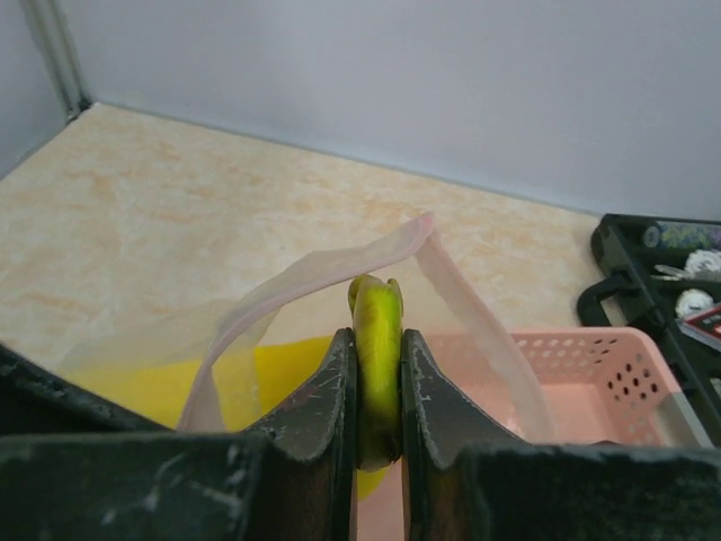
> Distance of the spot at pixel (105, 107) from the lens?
Roughly 70.0 cm.
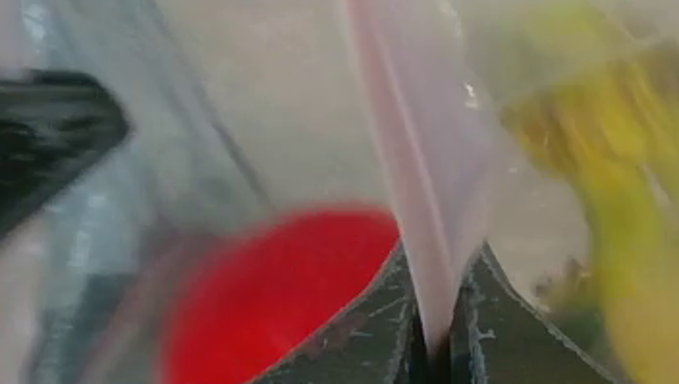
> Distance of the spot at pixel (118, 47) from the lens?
Roughly 52.4 cm.
